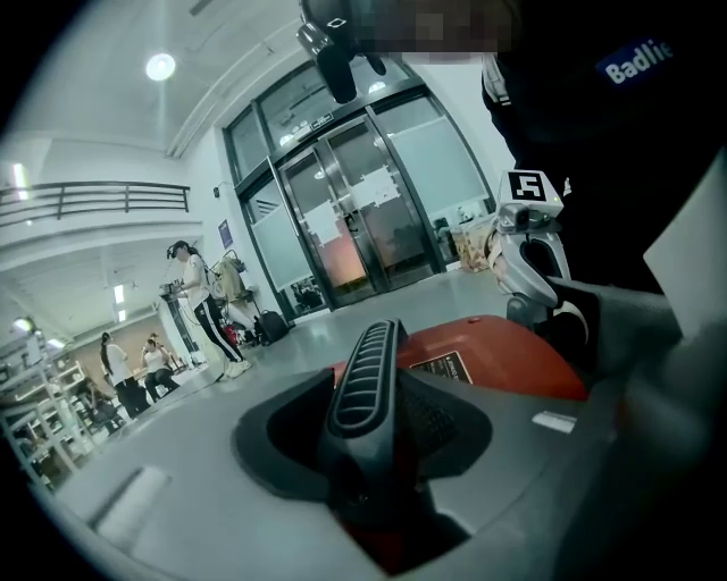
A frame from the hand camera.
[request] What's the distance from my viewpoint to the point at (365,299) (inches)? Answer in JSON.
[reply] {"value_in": 98.9}
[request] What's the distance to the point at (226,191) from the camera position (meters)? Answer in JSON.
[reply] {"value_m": 2.390}
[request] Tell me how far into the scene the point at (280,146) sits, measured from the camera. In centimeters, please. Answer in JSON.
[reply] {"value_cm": 215.5}
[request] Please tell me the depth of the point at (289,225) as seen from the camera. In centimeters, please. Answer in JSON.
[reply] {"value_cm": 256.6}
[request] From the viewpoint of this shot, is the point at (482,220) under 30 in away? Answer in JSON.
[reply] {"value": false}
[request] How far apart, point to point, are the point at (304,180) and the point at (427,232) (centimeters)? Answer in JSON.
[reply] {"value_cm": 194.0}
